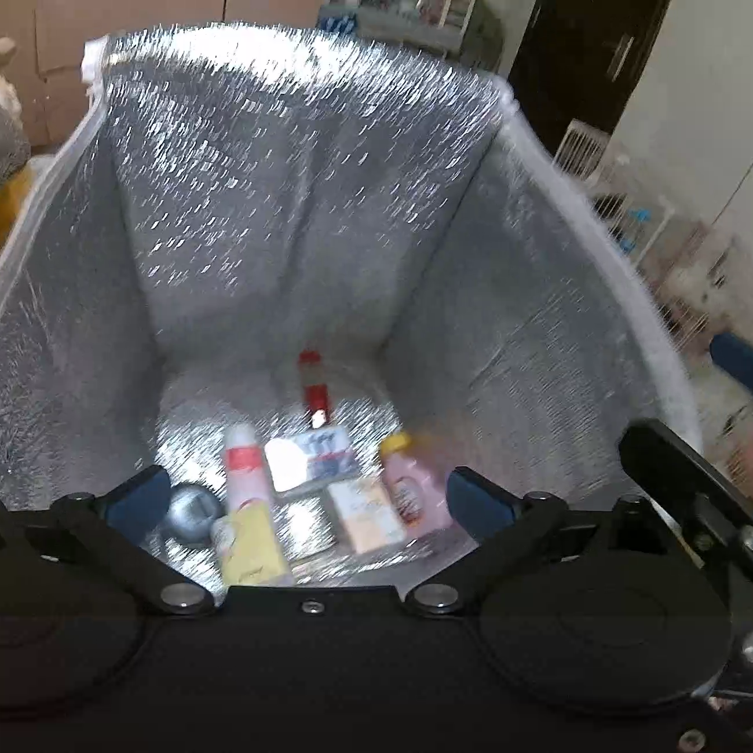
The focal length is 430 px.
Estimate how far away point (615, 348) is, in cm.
17.7
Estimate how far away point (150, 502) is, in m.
0.118
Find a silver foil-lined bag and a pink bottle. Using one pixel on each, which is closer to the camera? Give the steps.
Silver foil-lined bag: at (252, 197), depth ≈ 27.7 cm
Pink bottle: at (406, 471), depth ≈ 39.6 cm
Comparison: 27.7 < 39.6
Answer: silver foil-lined bag
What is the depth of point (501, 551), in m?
0.070
